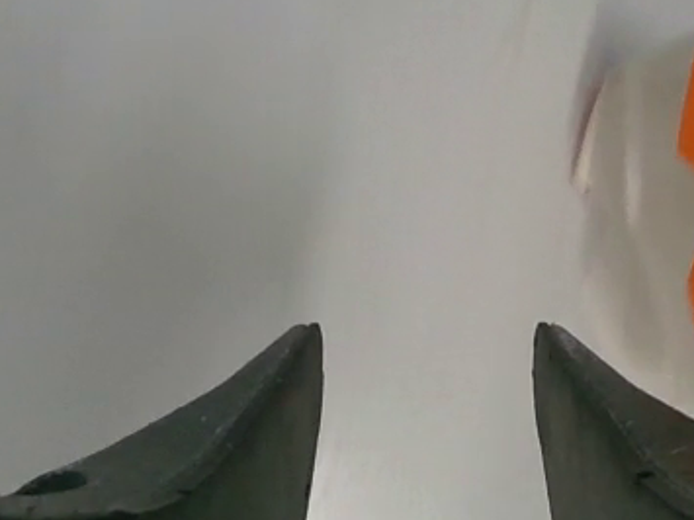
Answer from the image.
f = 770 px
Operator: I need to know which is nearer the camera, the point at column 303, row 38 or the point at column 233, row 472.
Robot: the point at column 233, row 472
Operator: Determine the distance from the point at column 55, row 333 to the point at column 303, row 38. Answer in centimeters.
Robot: 13.2 centimetres
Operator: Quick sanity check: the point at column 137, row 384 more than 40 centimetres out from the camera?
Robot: nope
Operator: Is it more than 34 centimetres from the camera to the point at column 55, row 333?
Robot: nope
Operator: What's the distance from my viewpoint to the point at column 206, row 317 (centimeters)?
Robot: 26.3 centimetres
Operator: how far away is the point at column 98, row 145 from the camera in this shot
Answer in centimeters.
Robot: 26.0 centimetres
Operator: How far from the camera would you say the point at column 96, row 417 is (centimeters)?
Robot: 25.2 centimetres
